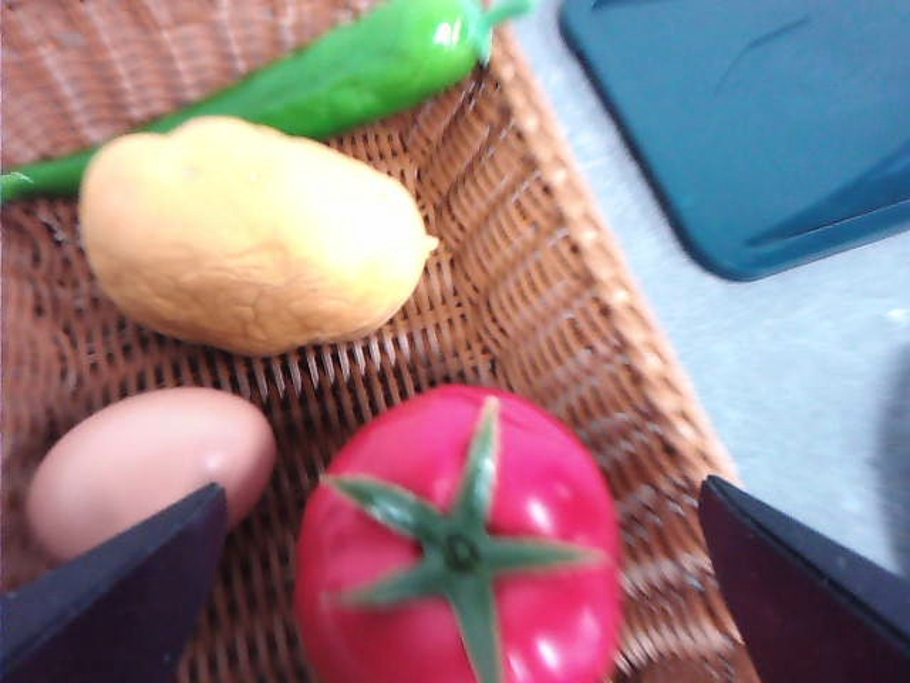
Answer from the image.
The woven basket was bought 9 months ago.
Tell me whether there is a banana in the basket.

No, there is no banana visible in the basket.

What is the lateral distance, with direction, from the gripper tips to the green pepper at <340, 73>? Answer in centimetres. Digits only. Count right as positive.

-4.1

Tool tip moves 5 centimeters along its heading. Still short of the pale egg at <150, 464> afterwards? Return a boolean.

False

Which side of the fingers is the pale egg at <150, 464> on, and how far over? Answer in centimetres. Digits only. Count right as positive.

-7.9

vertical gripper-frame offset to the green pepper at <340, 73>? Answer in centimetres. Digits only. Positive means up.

7.9

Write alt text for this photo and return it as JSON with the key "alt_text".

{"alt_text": "A woven basket holding a red tomato, an egg, a yellowish potato-like item and a long green pepper, with dark gripper fingers in the foreground."}

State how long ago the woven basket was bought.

9 months ago

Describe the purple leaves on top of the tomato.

The leaves on top of the tomato are actually green, and they spread out in a star shape.

